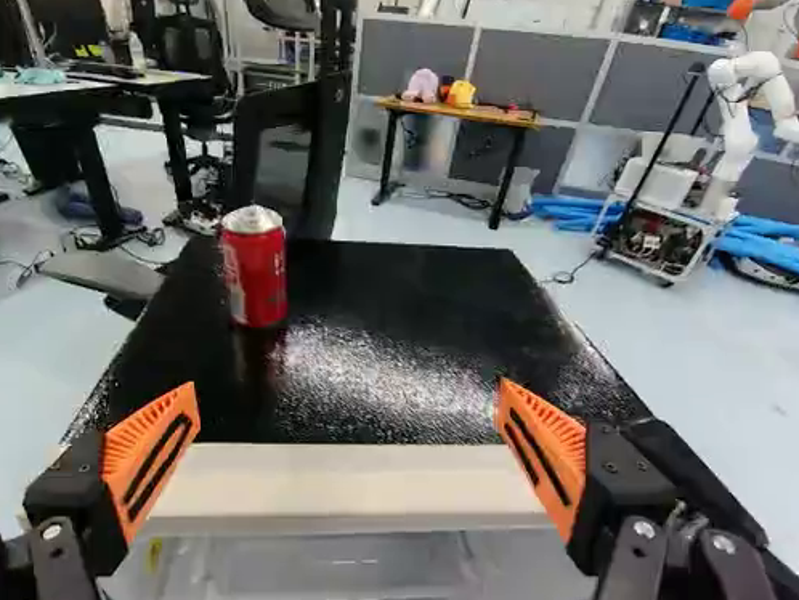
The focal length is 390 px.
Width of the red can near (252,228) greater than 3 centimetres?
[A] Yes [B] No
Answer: A
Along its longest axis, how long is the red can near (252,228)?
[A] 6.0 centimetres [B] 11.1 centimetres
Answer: B
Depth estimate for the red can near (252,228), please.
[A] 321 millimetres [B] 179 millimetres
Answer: A
